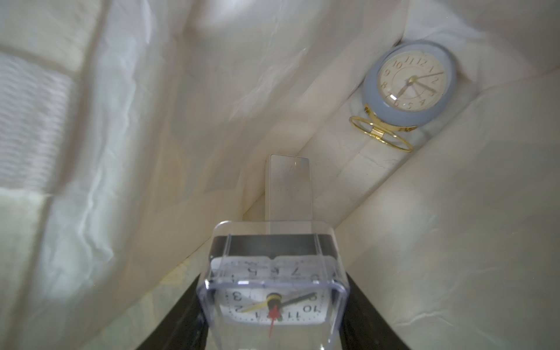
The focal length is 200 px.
4.6 centimetres wide hole, the alarm clock near x=411, y=80 pass or not -> No.
Looking at this photo, what's the depth of the alarm clock near x=411, y=80? Round it. Answer in a sentence. -> The distance from the camera to the alarm clock near x=411, y=80 comes out to 21 centimetres.
